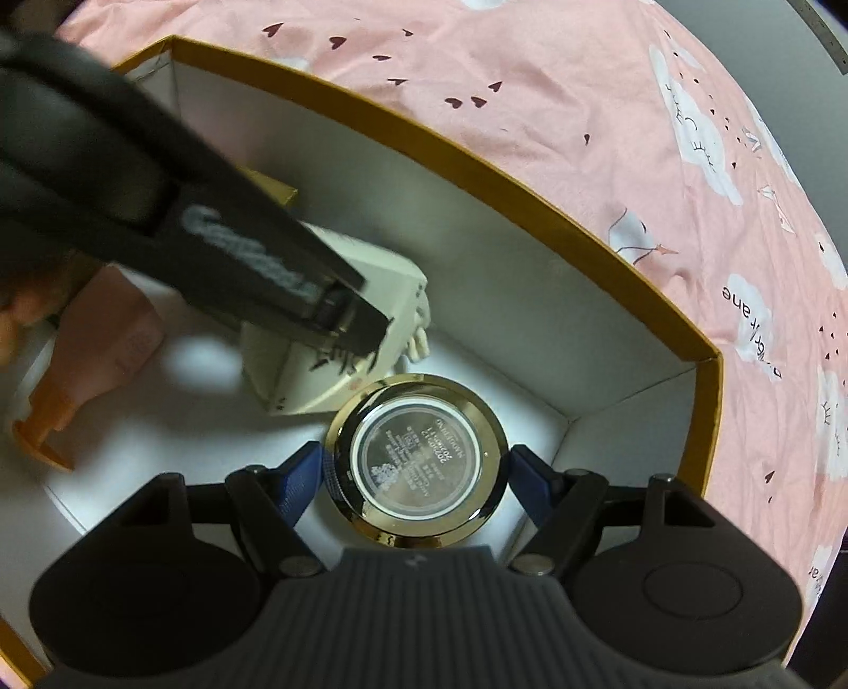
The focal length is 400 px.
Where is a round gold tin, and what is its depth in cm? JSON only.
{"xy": [416, 448], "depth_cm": 12.7}
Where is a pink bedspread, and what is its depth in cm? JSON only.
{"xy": [599, 104], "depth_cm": 28.6}
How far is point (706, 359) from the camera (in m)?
0.129
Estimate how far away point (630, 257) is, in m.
0.231
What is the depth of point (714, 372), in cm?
12.3
